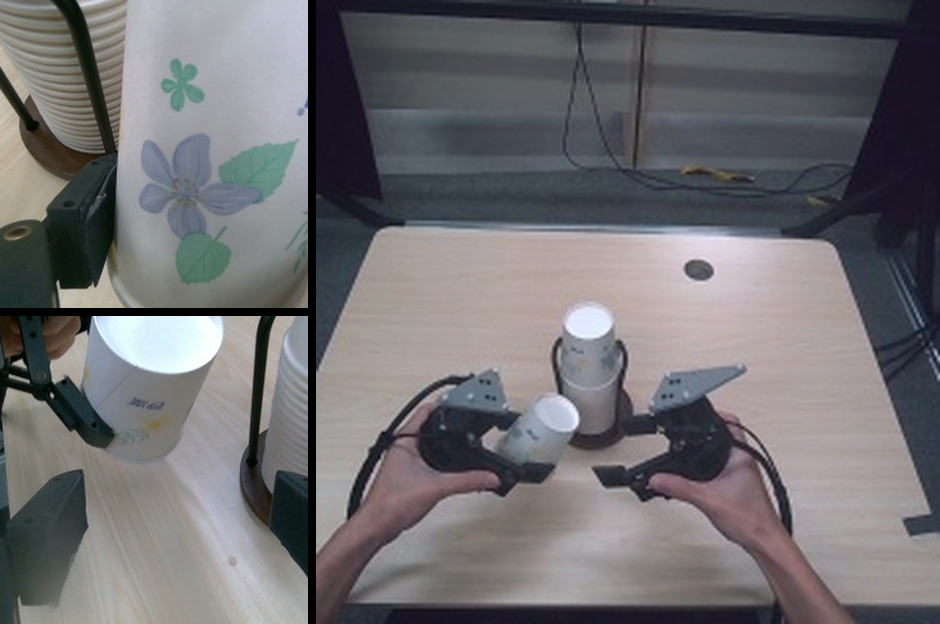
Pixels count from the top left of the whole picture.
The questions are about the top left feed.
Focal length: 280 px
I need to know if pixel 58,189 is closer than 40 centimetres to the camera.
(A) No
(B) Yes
B
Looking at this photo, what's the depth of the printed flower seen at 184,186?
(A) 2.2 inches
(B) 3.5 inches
A
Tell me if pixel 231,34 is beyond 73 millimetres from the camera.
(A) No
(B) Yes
A
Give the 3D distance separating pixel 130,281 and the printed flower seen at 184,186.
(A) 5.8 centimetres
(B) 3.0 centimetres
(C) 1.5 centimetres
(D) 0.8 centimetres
B
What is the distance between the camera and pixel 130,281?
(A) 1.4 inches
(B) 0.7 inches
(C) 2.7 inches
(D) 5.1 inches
C
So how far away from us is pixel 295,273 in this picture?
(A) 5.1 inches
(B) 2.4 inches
B
